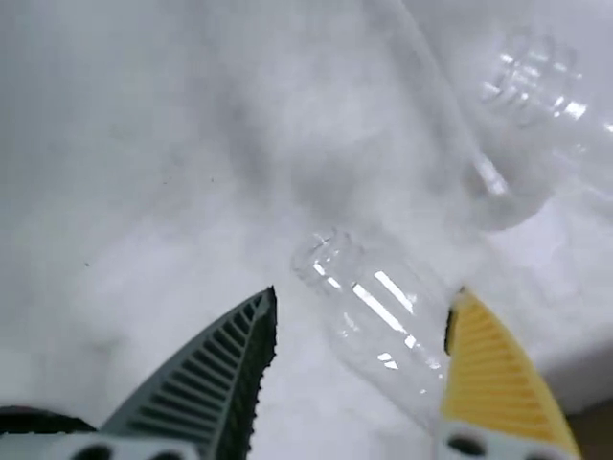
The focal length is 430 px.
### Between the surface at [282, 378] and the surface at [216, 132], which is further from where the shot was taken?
the surface at [282, 378]

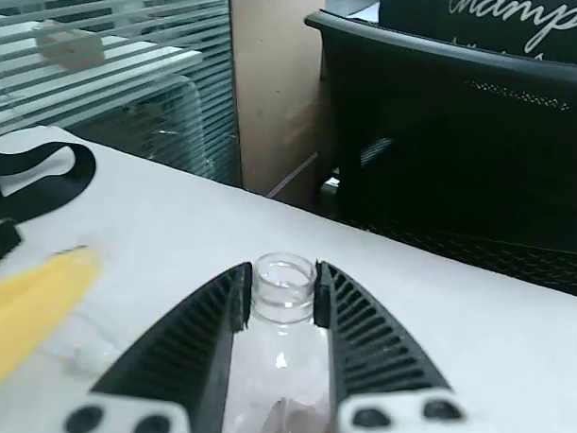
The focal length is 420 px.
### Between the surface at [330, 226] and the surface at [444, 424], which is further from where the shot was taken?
the surface at [330, 226]

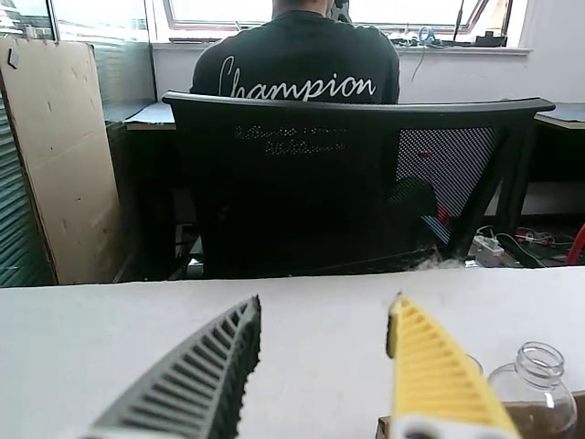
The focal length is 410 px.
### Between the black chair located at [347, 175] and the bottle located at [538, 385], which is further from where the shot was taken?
the black chair

